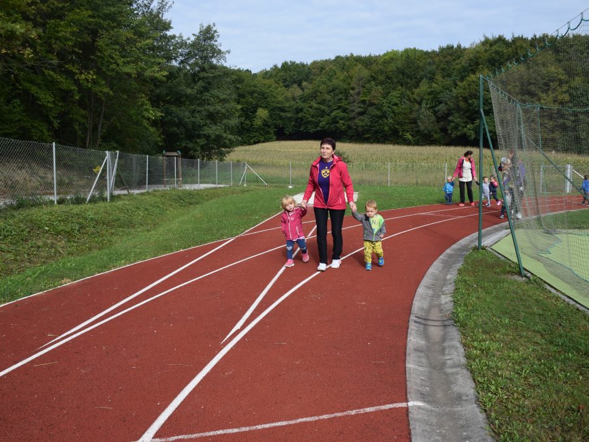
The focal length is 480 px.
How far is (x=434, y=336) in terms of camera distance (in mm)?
5510

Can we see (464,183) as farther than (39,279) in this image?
Yes

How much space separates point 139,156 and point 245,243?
12.6 m

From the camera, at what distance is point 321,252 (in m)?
8.57

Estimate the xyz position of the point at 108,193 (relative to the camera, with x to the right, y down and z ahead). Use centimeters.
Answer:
(-687, -100, 1757)

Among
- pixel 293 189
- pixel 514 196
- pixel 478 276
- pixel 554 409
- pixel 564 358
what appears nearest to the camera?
pixel 554 409

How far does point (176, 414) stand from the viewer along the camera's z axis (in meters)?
3.89

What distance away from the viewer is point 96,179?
17003 millimetres

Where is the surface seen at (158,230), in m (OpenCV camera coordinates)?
(-4.14, 0.30, 14.47)

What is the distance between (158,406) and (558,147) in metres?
7.50

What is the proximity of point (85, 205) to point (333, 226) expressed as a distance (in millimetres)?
9811

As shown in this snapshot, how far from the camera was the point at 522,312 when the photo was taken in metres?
5.86

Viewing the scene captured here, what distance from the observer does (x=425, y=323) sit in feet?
19.4

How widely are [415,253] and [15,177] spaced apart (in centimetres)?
1057

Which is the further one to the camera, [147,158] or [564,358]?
[147,158]

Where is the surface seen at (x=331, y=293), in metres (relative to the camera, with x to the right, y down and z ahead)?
(0.57, 1.10, 7.21)

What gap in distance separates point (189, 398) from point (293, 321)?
2088 millimetres

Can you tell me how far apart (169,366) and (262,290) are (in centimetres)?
275

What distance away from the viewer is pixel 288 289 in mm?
7437

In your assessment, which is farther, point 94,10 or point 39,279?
point 94,10

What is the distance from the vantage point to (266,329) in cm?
578

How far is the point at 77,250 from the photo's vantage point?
448 inches

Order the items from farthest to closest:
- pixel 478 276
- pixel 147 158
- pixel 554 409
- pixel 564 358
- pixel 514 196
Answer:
pixel 147 158 > pixel 514 196 > pixel 478 276 > pixel 564 358 > pixel 554 409
